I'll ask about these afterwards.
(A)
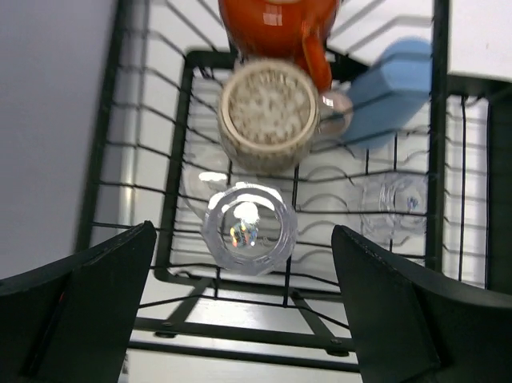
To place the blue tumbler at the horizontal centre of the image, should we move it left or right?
left
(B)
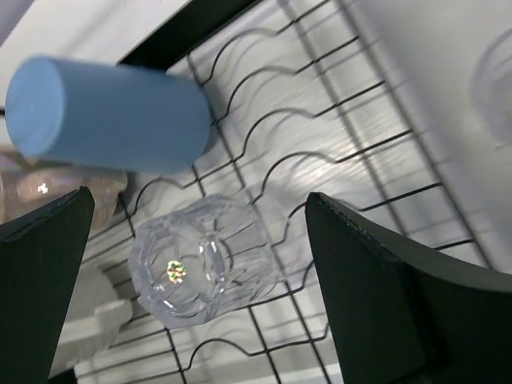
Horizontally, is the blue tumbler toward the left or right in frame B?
left
